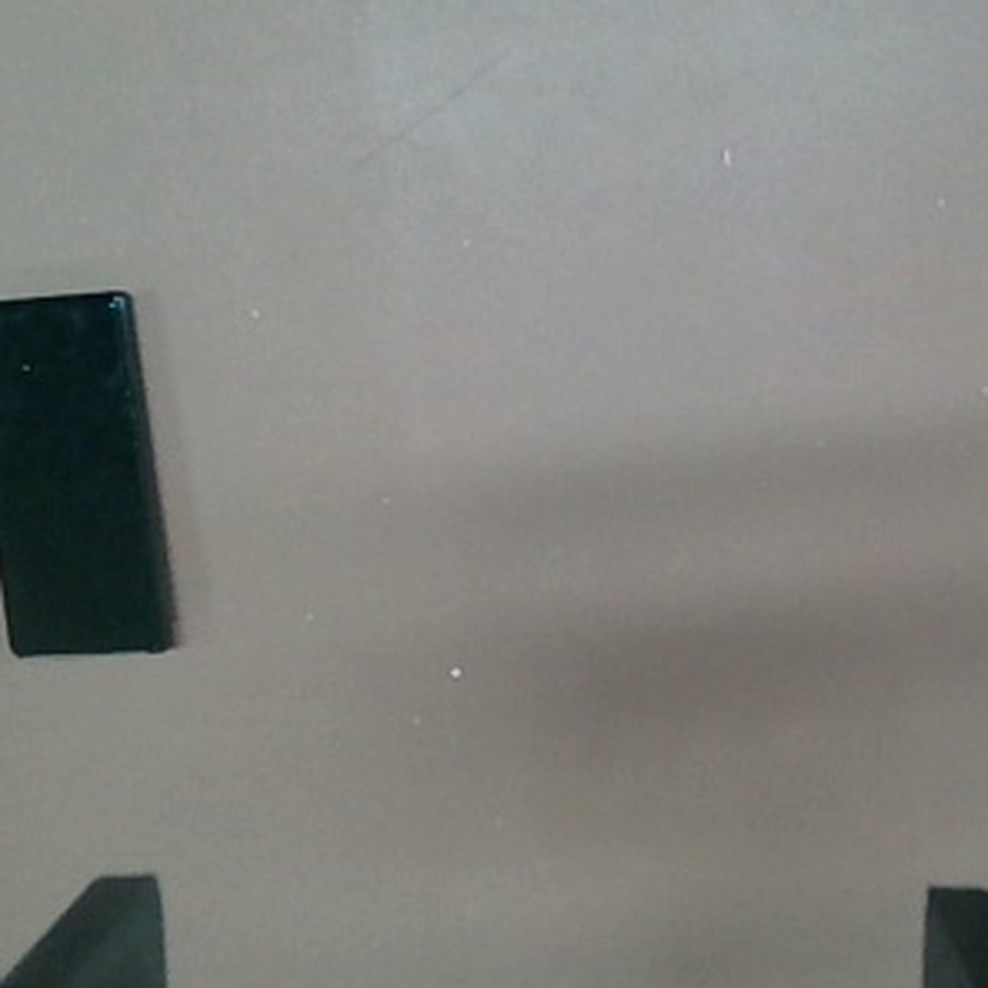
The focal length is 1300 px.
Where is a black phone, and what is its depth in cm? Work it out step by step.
Location: (51, 358)
Edges: (44, 297), (94, 651)
Span in pixels = sqrt((94 - 44)^2 + (651 - 297)^2) = 358 px
Real span: about 15.5 cm
Depth = focal length * real span / span in pixels = 1300 * 15.5 / 358 = 56.3 cm
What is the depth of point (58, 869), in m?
0.596
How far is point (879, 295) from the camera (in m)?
0.538
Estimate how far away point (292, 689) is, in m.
0.577
